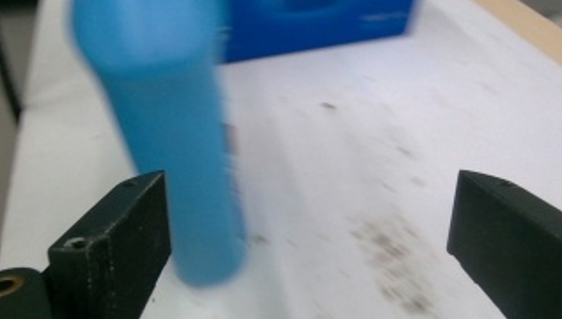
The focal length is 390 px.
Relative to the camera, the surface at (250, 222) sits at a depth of 26.0 cm.
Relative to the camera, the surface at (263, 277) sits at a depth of 23.3 cm.
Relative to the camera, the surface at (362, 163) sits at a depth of 29.7 cm.
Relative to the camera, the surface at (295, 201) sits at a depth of 27.3 cm.
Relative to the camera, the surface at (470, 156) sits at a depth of 30.3 cm.
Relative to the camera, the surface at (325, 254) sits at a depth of 24.4 cm.
